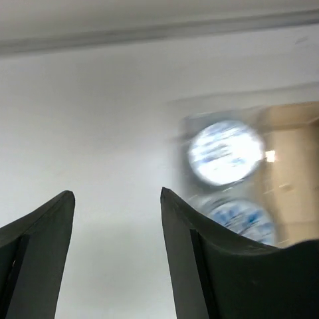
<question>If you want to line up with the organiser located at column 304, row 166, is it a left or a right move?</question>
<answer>Right</answer>
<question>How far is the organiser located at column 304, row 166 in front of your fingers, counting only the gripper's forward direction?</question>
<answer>Approx. 11.0 cm</answer>
